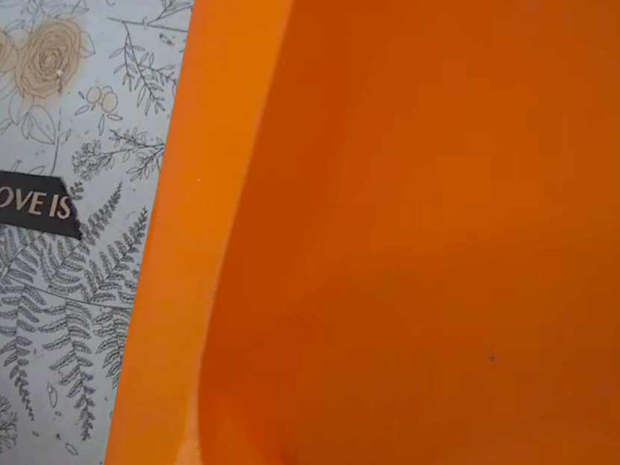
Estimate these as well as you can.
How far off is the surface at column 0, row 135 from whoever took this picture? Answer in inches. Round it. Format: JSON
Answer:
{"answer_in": 10}
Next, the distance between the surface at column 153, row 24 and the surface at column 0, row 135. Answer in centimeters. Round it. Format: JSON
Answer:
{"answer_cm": 10}
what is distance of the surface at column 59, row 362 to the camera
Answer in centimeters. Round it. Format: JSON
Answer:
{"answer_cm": 21}
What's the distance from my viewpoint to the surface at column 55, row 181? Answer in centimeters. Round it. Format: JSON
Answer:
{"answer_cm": 23}
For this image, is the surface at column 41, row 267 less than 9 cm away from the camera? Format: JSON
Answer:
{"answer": false}
